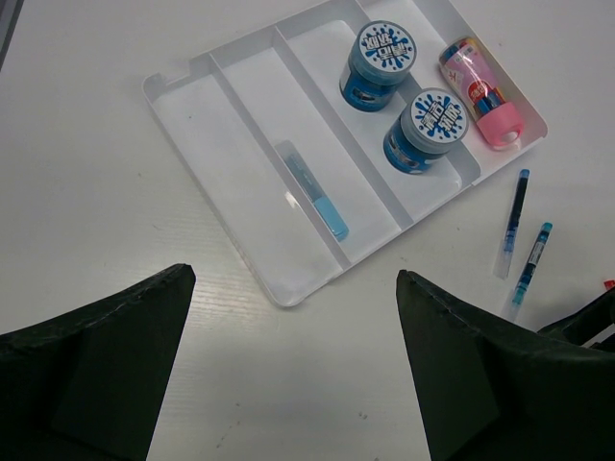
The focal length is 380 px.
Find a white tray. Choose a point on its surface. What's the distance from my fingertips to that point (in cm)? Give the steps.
Where the fingertips would meet: at (292, 276), depth ≈ 14.9 cm
White tray: at (263, 90), depth ≈ 42.0 cm
Forward = object depth - fingertip depth = 42.0 - 14.9 = 27.1 cm
Right of the fingertips ≈ -4.3 cm
Down from the fingertips ≈ -17.6 cm
Distance = √(forward² + right² + down²) = √(27.1² + (-4.3)² + (-17.6)²) = 32.6 cm
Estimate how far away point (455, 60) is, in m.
0.439
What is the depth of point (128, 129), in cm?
38.4
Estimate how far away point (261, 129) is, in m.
0.396
